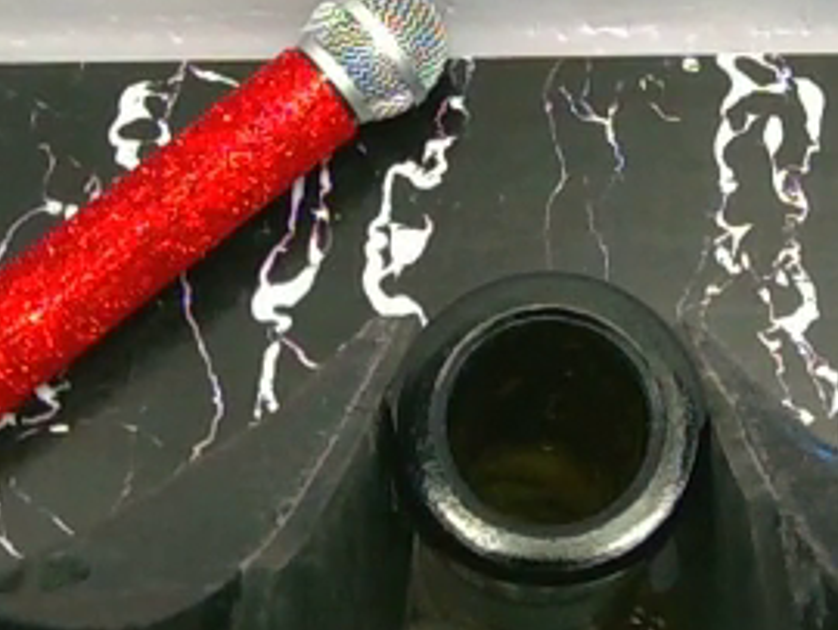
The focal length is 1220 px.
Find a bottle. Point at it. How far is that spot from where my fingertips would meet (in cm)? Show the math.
Where the fingertips would meet: pixel (545, 354), depth ≈ 14.9 cm
Bottle: pixel (544, 429), depth ≈ 13.4 cm
Forward = object depth - fingertip depth = 13.4 - 14.9 = -1.5 cm
Right of the fingertips ≈ 0.0 cm
Down from the fingertips ≈ 0.7 cm
Distance = sqrt(forward^2 + right^2 + down^2) = sqrt((-1.5)^2 + 0.0^2 + 0.7^2) = 1.7 cm
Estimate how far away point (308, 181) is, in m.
0.452
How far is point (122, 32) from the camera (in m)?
0.478
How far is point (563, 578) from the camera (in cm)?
10.9
